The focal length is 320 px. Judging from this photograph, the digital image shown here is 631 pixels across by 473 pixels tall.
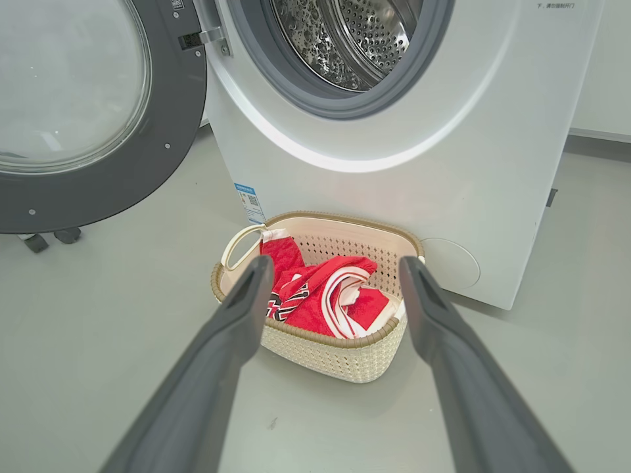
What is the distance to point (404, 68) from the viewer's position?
394mm

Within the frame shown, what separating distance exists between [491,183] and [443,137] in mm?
81

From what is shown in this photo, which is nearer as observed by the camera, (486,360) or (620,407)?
(486,360)

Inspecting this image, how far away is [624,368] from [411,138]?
0.42 metres

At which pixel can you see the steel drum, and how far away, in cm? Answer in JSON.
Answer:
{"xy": [356, 39], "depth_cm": 44.8}

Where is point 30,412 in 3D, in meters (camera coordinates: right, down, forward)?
(-0.481, 0.296, 0.503)

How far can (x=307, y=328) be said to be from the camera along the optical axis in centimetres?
45.6

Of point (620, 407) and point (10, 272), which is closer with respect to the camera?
point (620, 407)

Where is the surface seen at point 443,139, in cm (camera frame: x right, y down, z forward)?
(15.5, -11.8, 39.7)

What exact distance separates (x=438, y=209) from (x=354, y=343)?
0.739ft

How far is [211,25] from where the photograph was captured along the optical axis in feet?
1.71

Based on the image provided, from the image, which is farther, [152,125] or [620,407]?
[152,125]

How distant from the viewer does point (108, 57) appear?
1.416ft

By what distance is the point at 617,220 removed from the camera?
620mm

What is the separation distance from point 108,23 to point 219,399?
0.53 meters

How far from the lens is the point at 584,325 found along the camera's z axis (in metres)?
0.45

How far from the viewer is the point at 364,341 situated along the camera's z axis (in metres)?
0.37

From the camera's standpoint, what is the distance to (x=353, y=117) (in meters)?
0.48
